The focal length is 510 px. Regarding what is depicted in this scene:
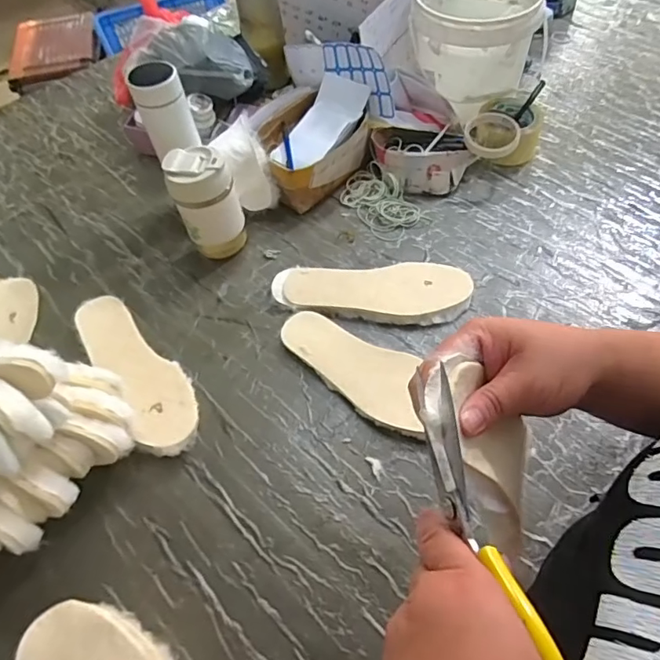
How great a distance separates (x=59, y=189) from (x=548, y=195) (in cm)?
80.1

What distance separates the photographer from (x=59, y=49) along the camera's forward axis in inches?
59.76

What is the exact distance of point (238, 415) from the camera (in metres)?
0.640

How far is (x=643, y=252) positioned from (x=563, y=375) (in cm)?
52.1

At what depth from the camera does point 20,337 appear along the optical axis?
0.625m

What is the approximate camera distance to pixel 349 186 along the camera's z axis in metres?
0.834

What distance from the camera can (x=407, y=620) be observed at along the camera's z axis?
0.784 feet

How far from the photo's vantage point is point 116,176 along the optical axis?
2.912ft

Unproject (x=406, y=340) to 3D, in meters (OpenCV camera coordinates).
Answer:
(0.102, 0.012, 0.667)

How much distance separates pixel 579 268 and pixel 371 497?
42.3 centimetres

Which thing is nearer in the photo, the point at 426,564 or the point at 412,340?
the point at 426,564

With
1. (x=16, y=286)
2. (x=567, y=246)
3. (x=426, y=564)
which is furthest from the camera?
(x=567, y=246)

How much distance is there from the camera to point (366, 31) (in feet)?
2.508

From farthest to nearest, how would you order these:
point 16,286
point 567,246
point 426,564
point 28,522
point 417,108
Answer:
point 417,108 > point 567,246 > point 16,286 > point 28,522 > point 426,564

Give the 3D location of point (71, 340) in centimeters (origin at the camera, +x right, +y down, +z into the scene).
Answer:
(-34.2, 1.1, 72.5)

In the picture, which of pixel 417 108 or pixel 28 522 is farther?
pixel 417 108

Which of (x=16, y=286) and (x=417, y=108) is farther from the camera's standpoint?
(x=417, y=108)

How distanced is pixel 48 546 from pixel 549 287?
2.160 ft

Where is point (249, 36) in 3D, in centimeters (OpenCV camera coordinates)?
(-14.0, -52.6, 89.5)

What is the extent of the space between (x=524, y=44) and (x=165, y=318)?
0.693m

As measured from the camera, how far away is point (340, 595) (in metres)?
0.518

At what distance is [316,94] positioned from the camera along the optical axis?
32.73 inches

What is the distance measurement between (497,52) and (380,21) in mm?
190
